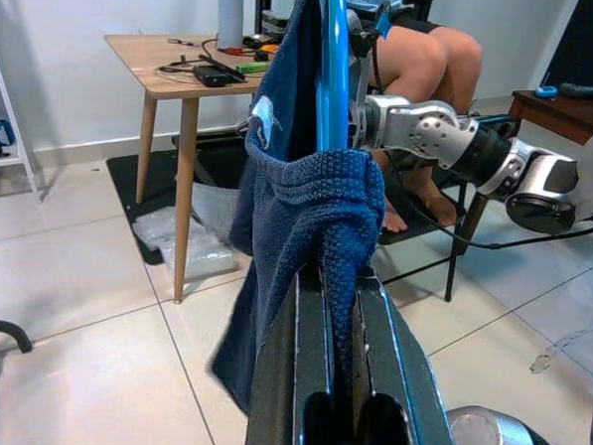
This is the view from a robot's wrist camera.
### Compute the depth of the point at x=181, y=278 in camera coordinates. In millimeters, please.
1337 mm

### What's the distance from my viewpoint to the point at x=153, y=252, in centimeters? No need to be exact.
154 cm

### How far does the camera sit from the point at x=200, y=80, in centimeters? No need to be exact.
112 cm

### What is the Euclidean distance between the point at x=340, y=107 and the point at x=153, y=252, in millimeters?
1512 mm

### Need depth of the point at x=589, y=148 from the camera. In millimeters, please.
383 mm

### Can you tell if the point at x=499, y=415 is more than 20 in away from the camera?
No

